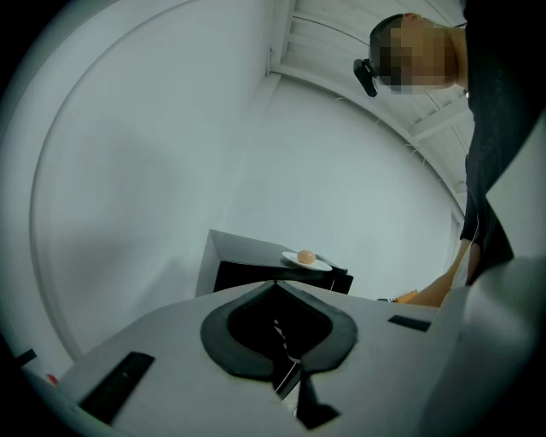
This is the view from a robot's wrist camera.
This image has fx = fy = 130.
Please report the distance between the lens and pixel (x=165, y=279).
About 549 millimetres
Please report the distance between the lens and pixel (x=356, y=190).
About 1071 millimetres
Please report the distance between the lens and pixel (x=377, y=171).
About 1101 millimetres
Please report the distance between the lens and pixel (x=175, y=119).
About 358 millimetres
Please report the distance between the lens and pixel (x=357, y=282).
About 1060 millimetres
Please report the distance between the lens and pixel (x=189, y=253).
About 804 millimetres
